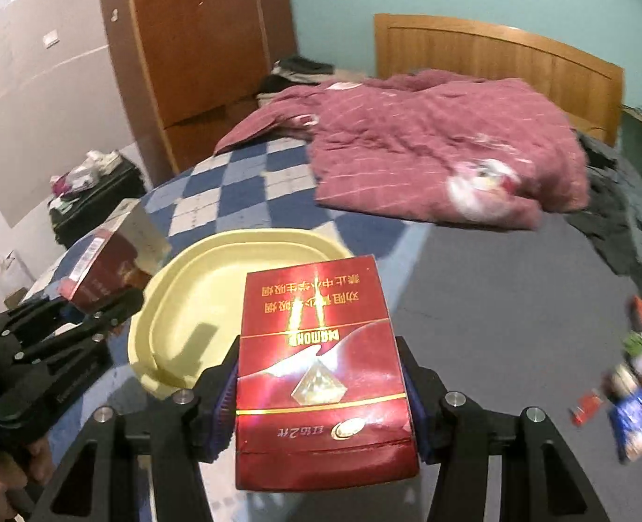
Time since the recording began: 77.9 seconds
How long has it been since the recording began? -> 77.9 seconds
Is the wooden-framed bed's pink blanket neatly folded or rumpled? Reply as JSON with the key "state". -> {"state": "rumpled"}
Compare pixel 465,58 with pixel 188,290: which one is closer to the camera? -> It's pixel 188,290.
Find which of the tray at 210,284 and pixel 340,116 lies farther from the camera. -> Pixel 340,116 is the farther one.
Let me know the depth of pixel 345,309. Give it in millimetres. -> The camera is 104 millimeters from pixel 345,309.
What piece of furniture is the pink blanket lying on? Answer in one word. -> Bed
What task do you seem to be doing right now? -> You seem to be moving a red box held in your gripper over a bed.
